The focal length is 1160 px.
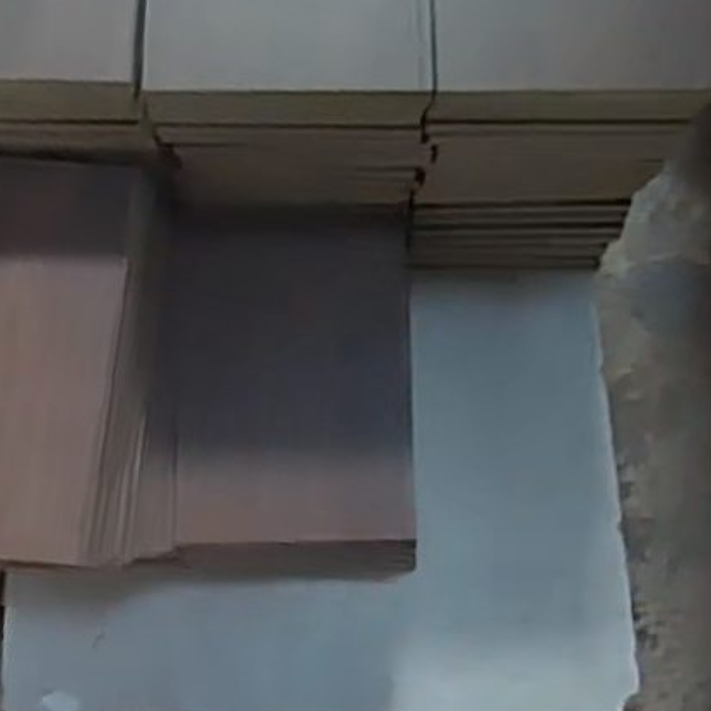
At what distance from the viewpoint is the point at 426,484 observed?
114.0 centimetres

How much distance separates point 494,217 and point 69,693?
2.029ft

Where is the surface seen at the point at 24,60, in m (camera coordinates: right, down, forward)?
(-0.231, -0.206, 0.796)

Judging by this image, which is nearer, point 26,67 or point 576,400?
point 26,67

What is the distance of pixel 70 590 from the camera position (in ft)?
3.70

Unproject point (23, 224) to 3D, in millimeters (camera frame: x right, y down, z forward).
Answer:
(-261, -103, 901)

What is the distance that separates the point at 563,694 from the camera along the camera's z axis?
1.12 meters

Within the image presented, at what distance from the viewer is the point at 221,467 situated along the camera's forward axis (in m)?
1.00

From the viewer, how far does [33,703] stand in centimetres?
113.2

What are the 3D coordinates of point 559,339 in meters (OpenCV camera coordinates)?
(0.211, -0.017, 1.202)

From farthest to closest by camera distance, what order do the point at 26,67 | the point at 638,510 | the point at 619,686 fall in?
1. the point at 638,510
2. the point at 619,686
3. the point at 26,67

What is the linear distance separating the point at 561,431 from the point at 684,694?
0.33 meters

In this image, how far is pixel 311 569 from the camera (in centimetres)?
114.0

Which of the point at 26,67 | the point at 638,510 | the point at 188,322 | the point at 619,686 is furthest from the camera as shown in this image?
the point at 638,510

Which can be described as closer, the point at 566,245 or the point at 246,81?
the point at 246,81

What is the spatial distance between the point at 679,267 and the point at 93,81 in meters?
0.83

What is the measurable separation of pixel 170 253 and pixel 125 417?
15.9cm

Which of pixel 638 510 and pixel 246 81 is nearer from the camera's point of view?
pixel 246 81

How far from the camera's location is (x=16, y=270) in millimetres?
883

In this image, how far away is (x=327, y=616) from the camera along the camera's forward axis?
3.752 feet

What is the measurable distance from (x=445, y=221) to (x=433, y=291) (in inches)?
4.13

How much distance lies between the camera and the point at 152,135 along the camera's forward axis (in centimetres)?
88.2

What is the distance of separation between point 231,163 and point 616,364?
612 mm
